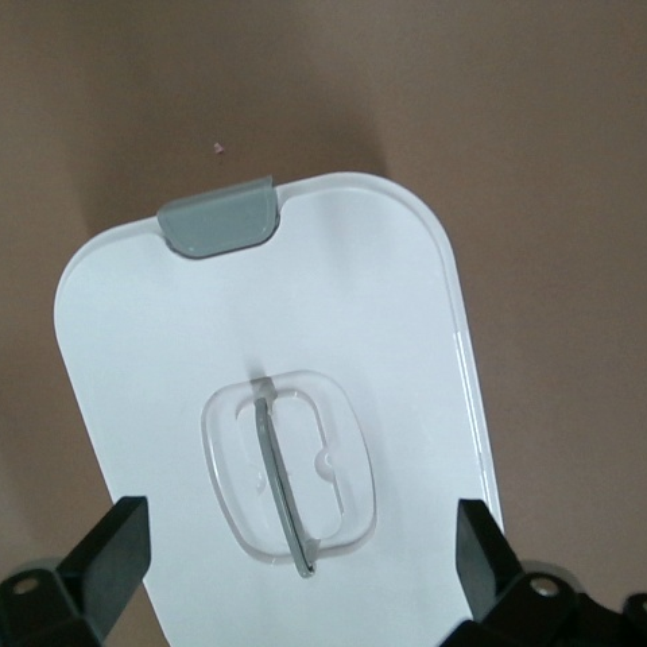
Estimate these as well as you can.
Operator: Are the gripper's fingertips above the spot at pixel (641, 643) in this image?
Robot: yep
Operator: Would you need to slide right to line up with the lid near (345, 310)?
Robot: yep
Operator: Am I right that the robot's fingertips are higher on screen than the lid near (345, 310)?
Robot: nope
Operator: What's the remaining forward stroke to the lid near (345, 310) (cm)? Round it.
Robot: 13 centimetres
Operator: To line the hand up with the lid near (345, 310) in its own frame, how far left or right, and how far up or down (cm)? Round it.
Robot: right 2 centimetres; up 6 centimetres
